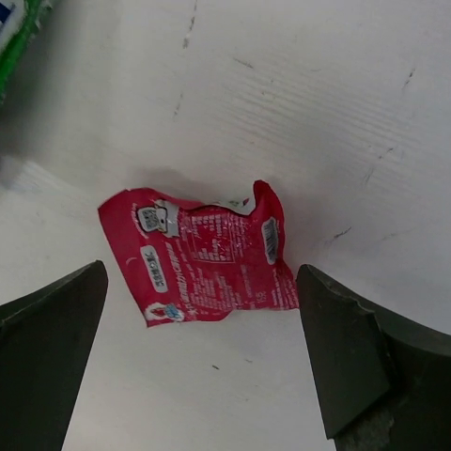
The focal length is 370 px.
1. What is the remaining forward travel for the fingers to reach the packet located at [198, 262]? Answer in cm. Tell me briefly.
Approx. 2.7 cm.
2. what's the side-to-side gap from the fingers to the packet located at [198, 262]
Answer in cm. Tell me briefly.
Looks like 0.3 cm left.
